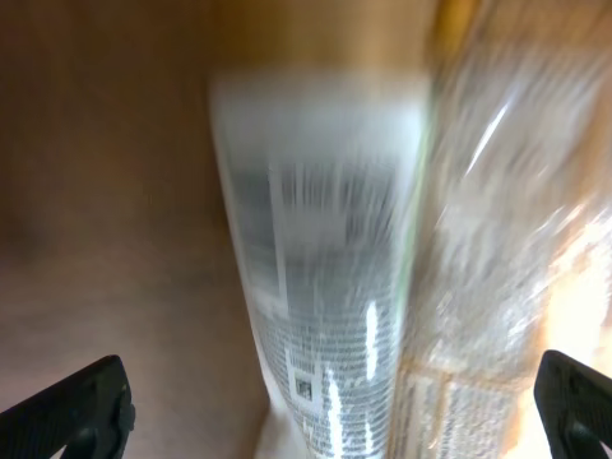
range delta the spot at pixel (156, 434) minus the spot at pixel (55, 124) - 3.6 cm
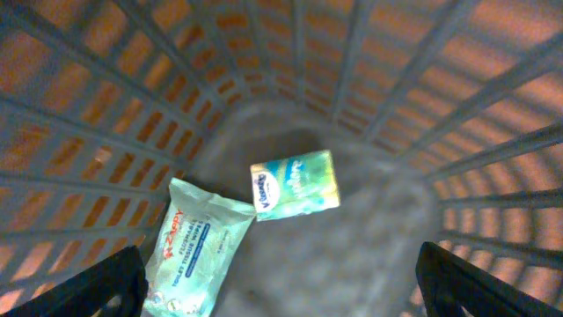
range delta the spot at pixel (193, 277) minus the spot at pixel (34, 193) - 9.6 cm
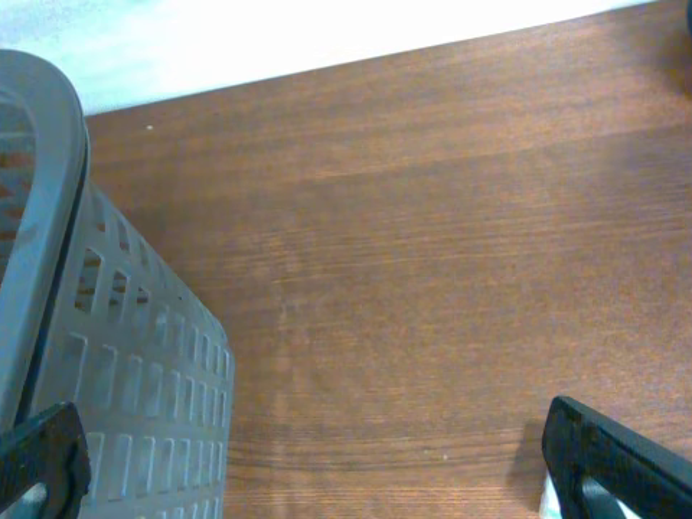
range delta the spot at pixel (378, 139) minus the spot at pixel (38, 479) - 40.5 cm
